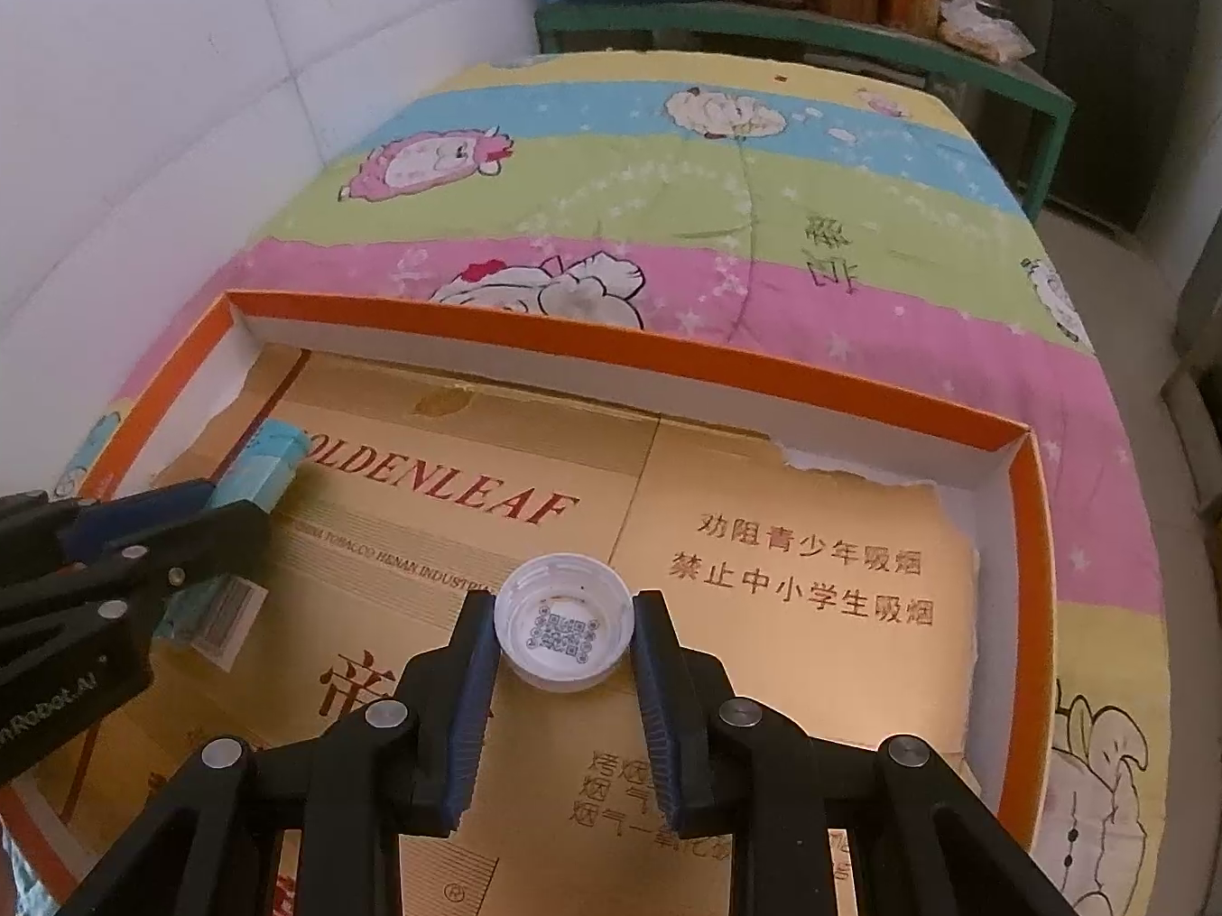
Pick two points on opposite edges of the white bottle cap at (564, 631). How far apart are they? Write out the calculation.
Physical size ≈ 3.2 cm
Edges: (564, 553), (564, 691)
Size in pixels = 691 − 553 = 138 px
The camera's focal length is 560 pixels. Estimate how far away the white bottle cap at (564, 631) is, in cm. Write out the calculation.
Distance = focal length × physical size / size in pixels = 560 × 3.2 / 138 = 13.0 cm
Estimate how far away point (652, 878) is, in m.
0.098
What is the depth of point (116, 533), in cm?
12.0
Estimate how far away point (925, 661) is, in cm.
11.7
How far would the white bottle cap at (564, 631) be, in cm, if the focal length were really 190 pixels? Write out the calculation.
Distance = focal length × physical size / size in pixels = 190 × 3.2 / 138 = 4.4 cm
